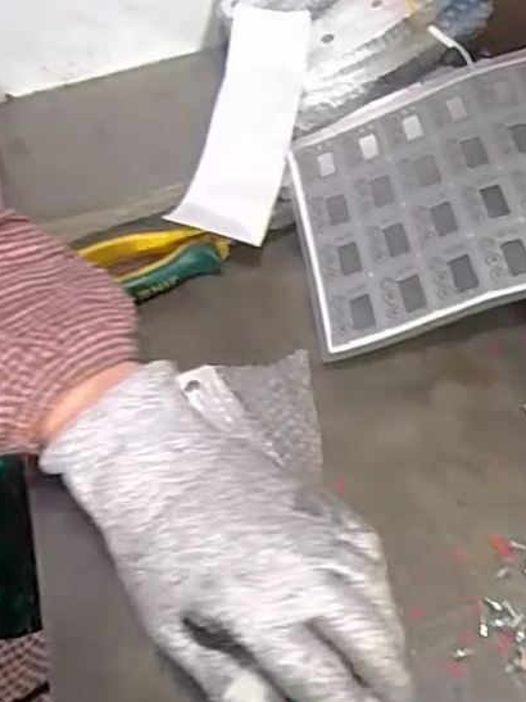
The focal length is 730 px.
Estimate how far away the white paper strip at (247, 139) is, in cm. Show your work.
Edge pixels: (282, 12), (213, 234)
Physical size ≈ 17.6 cm
Size in pixels = √((282 - 213)² + (234 - 12)²) = 232 px
Distance = focal length × physical size / size in pixels = 730 × 17.6 / 232 = 55.4 cm
